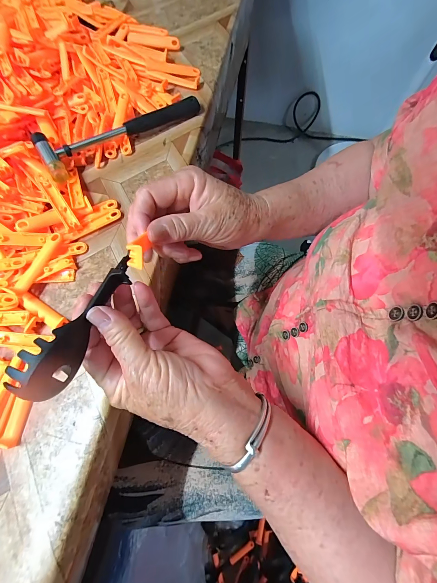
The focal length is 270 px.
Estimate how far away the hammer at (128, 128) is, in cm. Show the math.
Opposite edges: (36, 149), (200, 111)
Physical size parallel to the image plane: about 21.3 cm
Size in pixels = sqrt((200 - 36)^2 + (149 - 111)^2) = 168 px
Distance = focal length * physical size / size in pixels = 270 * 21.3 / 168 = 34.2 cm
